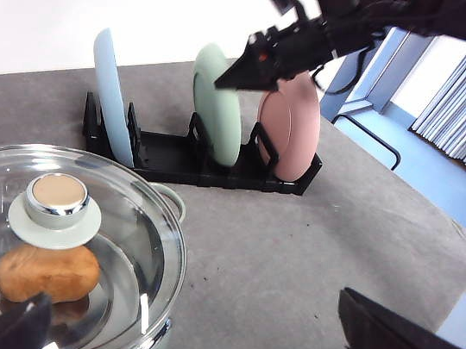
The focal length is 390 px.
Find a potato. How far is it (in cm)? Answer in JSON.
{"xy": [29, 271], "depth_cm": 35.9}
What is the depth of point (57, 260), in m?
0.368
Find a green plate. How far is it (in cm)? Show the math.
Location: (217, 105)
Opposite edges: (200, 51), (234, 163)
Apparent size = √((234 - 200)² + (163 - 51)²) = 117 px
True size ≈ 17.9 cm
Distance = focal length · true size / apparent size = 390 · 17.9 / 117 = 59.7 cm
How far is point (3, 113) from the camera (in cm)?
64.7
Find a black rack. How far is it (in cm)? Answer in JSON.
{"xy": [166, 158], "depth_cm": 68.7}
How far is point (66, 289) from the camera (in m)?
0.374
